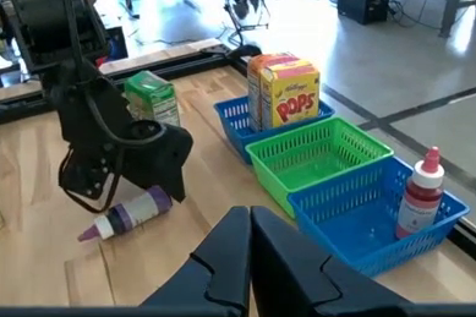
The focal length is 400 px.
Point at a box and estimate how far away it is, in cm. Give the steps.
Pixel: (291, 77)
Endpoints: (289, 63), (291, 121)
Apparent size = √((291 − 289)² + (121 − 63)²) = 58 px
True size ≈ 8.0 cm
Depth = focal length × true size ÷ apparent size = 400 × 8.0 ÷ 58 = 55.2 cm
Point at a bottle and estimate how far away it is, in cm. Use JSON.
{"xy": [422, 196], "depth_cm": 39.4}
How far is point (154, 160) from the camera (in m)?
0.411
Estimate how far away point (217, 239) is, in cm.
8.3
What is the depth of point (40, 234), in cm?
50.2
